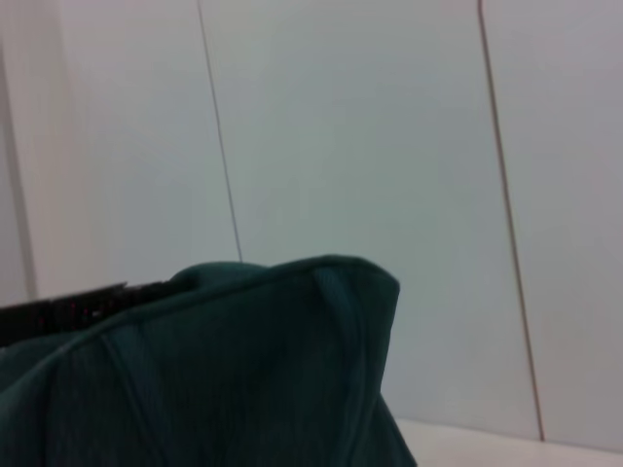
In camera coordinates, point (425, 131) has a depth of 55.0 centimetres.
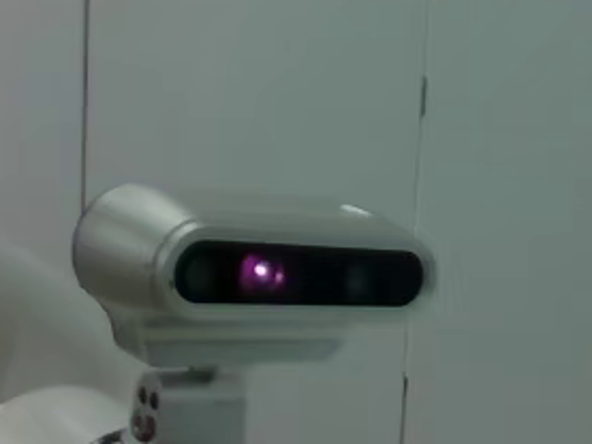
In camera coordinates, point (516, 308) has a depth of 135.3 centimetres.
